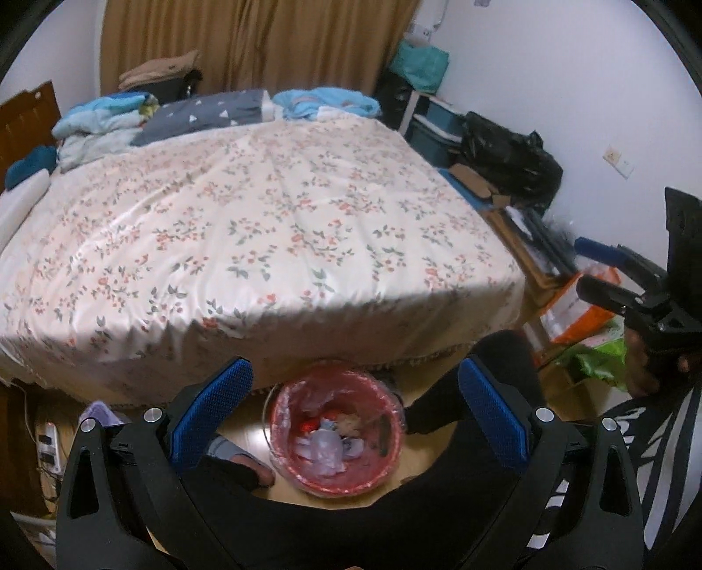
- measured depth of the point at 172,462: 5 centimetres
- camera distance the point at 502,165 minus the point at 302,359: 68 centimetres
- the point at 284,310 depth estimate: 42 centimetres
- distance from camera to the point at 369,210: 62 centimetres
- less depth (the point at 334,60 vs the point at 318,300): the point at 318,300
